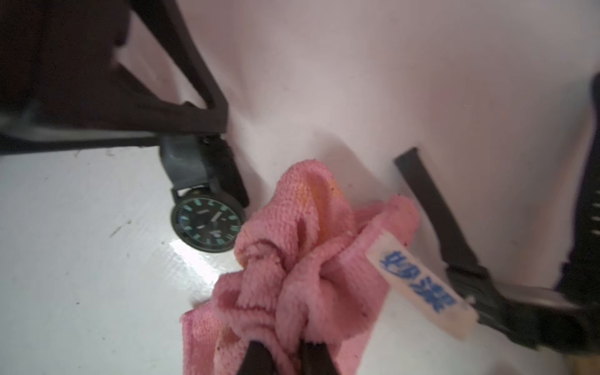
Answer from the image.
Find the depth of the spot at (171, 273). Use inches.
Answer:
5.3 inches
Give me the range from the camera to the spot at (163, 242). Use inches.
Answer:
5.3 inches
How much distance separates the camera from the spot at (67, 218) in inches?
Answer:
5.3 inches
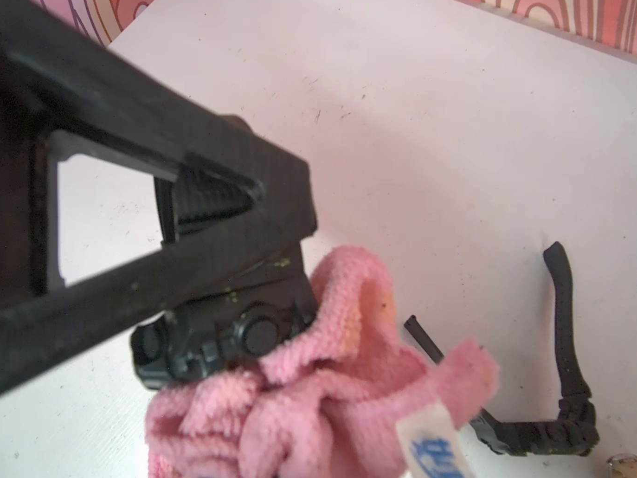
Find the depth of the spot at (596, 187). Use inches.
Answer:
12.8 inches
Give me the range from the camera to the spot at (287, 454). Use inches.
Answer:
2.5 inches
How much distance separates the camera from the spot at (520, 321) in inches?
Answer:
11.0 inches
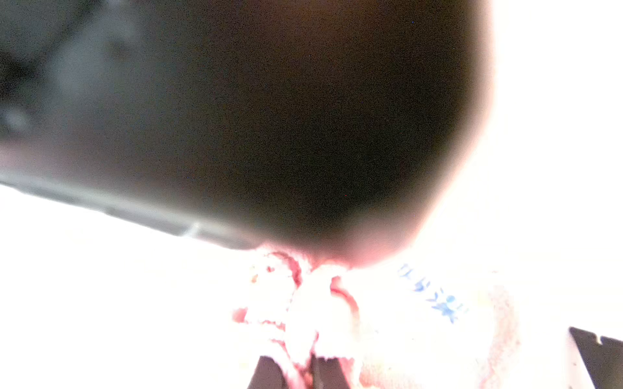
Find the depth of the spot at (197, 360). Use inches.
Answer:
4.6 inches
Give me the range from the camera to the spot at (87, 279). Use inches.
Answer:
4.5 inches
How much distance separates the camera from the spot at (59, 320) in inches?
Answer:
4.5 inches
